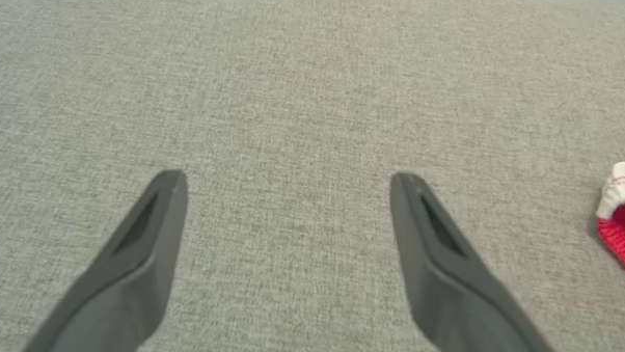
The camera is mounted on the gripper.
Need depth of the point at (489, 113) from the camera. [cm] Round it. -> 25 cm.
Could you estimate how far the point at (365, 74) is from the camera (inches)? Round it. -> 10 in.
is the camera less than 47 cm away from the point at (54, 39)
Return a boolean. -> True
